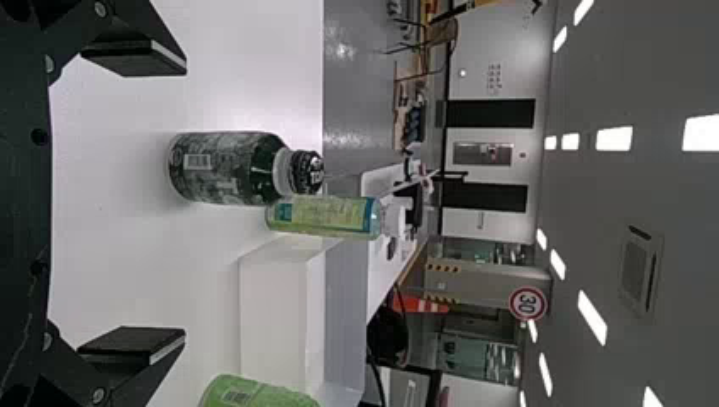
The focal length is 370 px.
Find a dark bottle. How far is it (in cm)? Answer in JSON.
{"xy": [233, 168], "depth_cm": 30.3}
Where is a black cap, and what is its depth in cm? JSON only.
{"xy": [307, 163], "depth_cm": 30.5}
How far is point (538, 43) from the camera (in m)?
8.121
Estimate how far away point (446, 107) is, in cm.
895.8
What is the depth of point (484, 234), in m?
9.367
